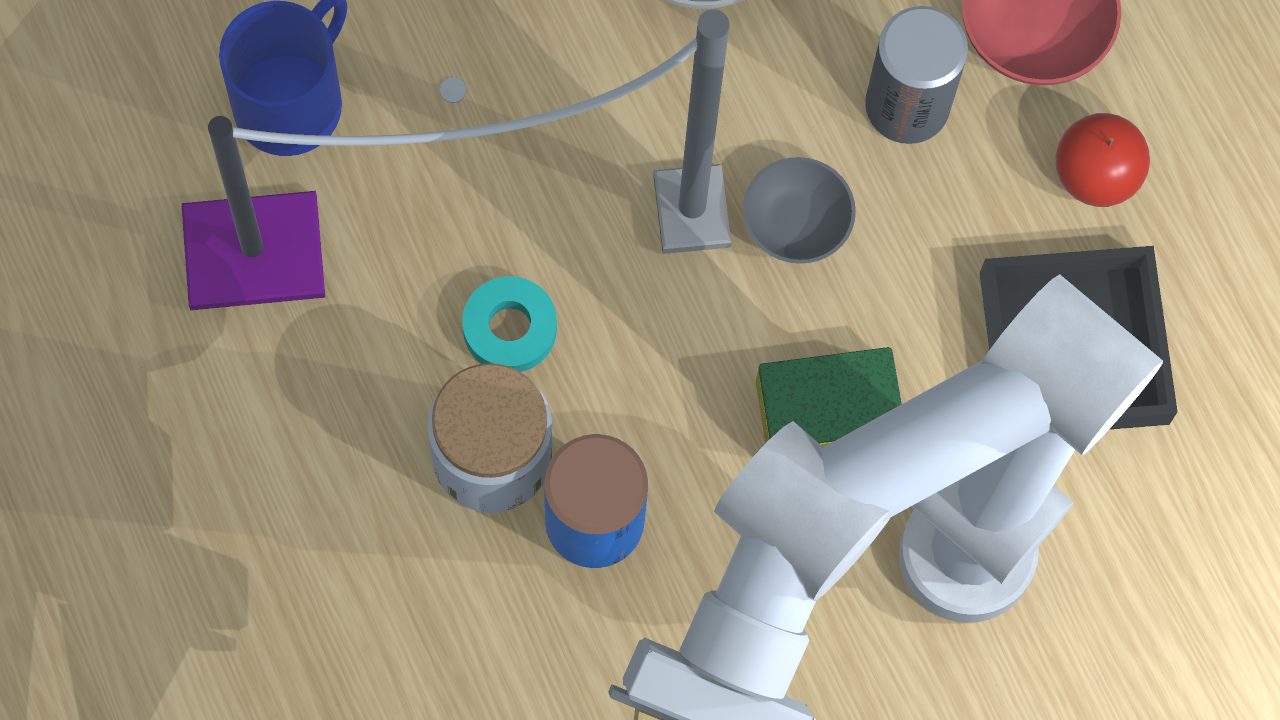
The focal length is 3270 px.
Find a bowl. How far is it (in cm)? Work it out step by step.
Pixel: (799, 210)
Endpoints: (760, 171), (837, 248)
Size in pixels = √((837 - 760)² + (248 - 171)²) = 109 px
True size ≈ 8.3 cm
Depth = focal length × true size / size in pixels = 3270 × 8.3 / 109 = 249.0 cm
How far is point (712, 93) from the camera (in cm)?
224.7
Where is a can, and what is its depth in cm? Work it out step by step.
Pixel: (915, 74)
Endpoints: (874, 63), (957, 86)
Size in pixels = √((957 - 874)² + (86 - 63)²) = 86 px
True size ≈ 6.4 cm
Depth = focal length × true size / size in pixels = 3270 × 6.4 / 86 = 243.3 cm
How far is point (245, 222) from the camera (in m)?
2.396
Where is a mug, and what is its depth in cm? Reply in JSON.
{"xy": [283, 71], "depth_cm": 252.7}
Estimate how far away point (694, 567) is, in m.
2.422
